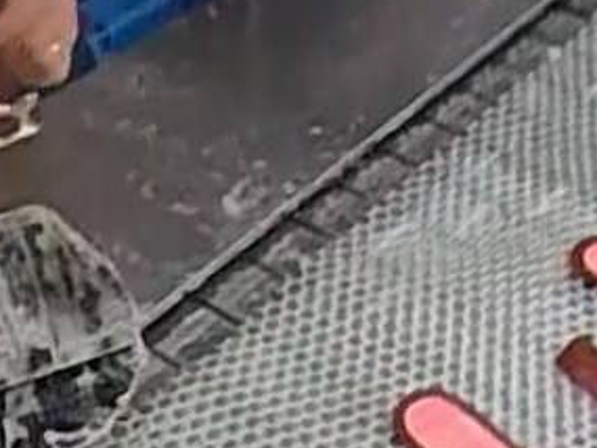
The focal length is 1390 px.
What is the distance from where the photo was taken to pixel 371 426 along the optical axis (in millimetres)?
980

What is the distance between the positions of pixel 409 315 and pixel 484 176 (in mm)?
195

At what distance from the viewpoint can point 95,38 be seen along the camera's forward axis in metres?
1.232

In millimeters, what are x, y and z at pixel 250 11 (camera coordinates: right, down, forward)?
(-49, -214, 1420)

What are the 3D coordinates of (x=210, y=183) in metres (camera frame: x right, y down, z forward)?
(-0.072, -0.033, 1.139)

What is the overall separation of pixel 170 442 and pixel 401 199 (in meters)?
0.324

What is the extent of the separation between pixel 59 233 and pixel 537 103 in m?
0.523

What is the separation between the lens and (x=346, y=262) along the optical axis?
109.3 centimetres

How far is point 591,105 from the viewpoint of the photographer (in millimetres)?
1303

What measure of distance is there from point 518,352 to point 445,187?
0.195 metres

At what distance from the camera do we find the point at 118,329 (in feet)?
2.865

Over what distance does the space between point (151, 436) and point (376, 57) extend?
2.204ft

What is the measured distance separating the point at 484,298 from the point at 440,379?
96 mm

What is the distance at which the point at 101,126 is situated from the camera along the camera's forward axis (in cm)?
121.0

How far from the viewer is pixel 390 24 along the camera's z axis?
1501mm

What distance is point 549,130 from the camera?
1.253 metres

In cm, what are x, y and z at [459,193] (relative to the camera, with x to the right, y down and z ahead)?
(13.4, -2.5, 117.8)

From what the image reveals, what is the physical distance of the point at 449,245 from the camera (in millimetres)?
1128
